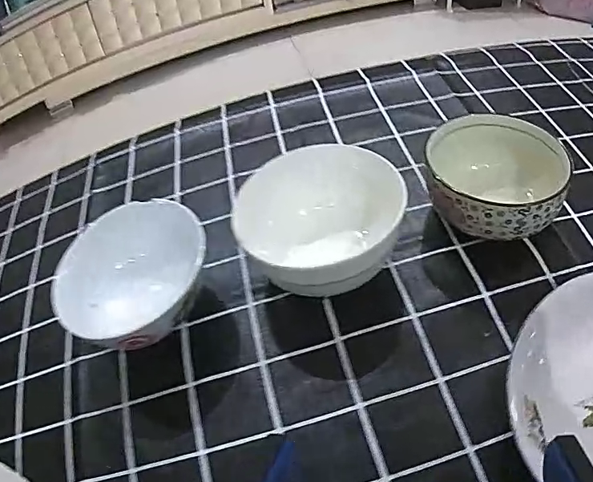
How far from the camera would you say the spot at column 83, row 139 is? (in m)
1.399 metres
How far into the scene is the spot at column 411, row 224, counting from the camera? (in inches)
14.1 inches
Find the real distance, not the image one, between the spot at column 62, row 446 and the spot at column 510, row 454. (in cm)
29.3 centimetres
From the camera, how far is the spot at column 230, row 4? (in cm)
148.3 centimetres
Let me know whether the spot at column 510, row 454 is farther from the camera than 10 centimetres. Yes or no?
yes
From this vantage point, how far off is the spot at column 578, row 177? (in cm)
36.5 centimetres
